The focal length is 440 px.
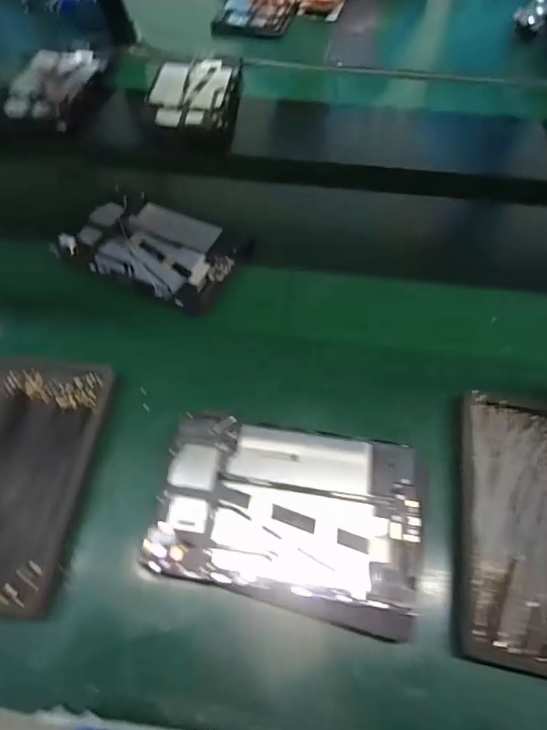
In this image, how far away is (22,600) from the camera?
379mm

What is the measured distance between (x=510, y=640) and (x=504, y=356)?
301 mm

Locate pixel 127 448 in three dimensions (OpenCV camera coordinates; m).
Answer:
(-0.156, 0.089, 0.467)

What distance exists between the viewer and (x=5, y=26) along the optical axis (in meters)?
0.89

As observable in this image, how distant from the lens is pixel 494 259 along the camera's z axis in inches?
42.62

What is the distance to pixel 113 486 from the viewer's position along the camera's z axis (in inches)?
17.83

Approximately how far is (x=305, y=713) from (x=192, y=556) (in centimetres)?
15.2

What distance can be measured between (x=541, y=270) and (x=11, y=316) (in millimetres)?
1065

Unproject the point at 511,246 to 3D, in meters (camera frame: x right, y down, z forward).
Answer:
(0.566, -0.281, 1.042)

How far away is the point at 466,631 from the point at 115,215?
639 mm

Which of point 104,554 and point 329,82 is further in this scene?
point 329,82

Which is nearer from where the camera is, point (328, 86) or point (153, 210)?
point (153, 210)

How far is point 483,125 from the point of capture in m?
1.26

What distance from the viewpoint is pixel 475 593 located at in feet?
1.25

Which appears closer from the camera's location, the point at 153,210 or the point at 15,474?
the point at 15,474

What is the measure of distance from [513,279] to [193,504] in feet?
3.24

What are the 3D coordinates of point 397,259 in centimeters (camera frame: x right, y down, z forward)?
(34.3, -29.3, 121.8)

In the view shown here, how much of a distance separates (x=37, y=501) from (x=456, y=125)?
1475mm

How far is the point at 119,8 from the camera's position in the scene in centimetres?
80.5

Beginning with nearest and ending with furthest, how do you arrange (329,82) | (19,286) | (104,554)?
(104,554)
(19,286)
(329,82)

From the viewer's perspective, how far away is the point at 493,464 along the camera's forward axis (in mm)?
439

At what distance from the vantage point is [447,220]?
1107mm

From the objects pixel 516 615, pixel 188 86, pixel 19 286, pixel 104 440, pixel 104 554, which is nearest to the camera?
pixel 516 615
